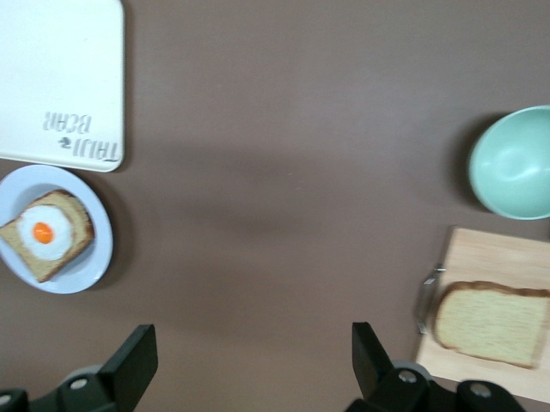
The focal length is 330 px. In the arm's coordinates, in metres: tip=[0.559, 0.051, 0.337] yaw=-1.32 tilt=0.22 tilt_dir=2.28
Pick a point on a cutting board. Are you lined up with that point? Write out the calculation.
Cutting board: pixel (509, 261)
Going straight down, the gripper lands at: (312, 199)
Gap right in the picture ≈ 0.274 m
Gap up in the picture ≈ -0.082 m
Picture right, in the arm's axes = (cos(yaw), sin(yaw)) = (cos(-1.32), sin(-1.32)) = (0.248, -0.969)
Picture up, in the arm's axes = (-sin(yaw), cos(yaw)) = (0.969, 0.248)
Move = gap right · picture right + gap up · picture up = 0.274 · (0.248, -0.969) + (-0.082) · (0.969, 0.248) = (-0.012, -0.286) m
Target = tip + move = (0.559, 0.051) + (-0.012, -0.286) = (0.547, -0.235) m
Length of the move = √((-0.012)² + (-0.286)²) = 0.286 m
Lined up (within 0.02 m)? 0.286 ≥ 0.02, so no
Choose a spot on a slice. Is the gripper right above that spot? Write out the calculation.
Slice: pixel (490, 321)
Going straight down, the gripper lands at: (312, 199)
Gap right in the picture ≈ 0.253 m
Gap up in the picture ≈ -0.166 m
Picture right, in the arm's axes = (cos(yaw), sin(yaw)) = (cos(-1.32), sin(-1.32)) = (0.248, -0.969)
Picture up, in the arm's axes = (-sin(yaw), cos(yaw)) = (0.969, 0.248)
Move = gap right · picture right + gap up · picture up = 0.253 · (0.248, -0.969) + (-0.166) · (0.969, 0.248) = (-0.098, -0.286) m
Target = tip + move = (0.559, 0.051) + (-0.098, -0.286) = (0.461, -0.235) m
Length of the move = √((-0.098)² + (-0.286)²) = 0.302 m
Lined up (within 0.02 m)? 0.302 ≥ 0.02, so no
